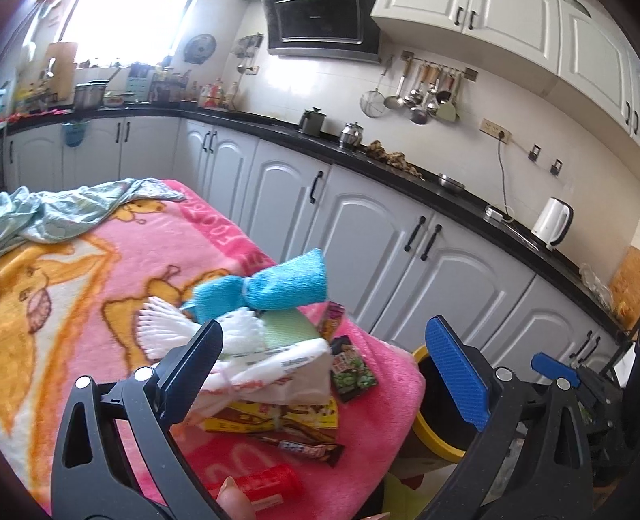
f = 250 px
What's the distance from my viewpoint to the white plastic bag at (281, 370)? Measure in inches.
6.8 in
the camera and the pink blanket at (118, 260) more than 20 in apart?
No
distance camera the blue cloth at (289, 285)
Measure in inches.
9.8 in
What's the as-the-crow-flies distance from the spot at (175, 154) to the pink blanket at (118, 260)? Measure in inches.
59.8 in
